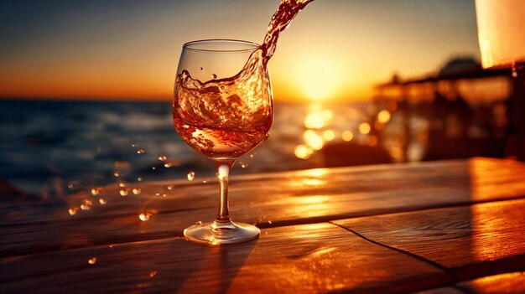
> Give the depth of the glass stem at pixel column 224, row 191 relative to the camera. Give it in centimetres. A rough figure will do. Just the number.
63
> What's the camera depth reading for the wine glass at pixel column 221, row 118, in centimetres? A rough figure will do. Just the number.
63
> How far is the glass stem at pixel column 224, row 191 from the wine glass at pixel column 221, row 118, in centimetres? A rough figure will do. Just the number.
7
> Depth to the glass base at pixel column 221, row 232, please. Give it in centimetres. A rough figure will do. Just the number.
61
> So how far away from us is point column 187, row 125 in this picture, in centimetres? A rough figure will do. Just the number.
63
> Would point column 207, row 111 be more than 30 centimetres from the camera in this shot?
yes
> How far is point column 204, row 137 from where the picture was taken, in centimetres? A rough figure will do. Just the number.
63
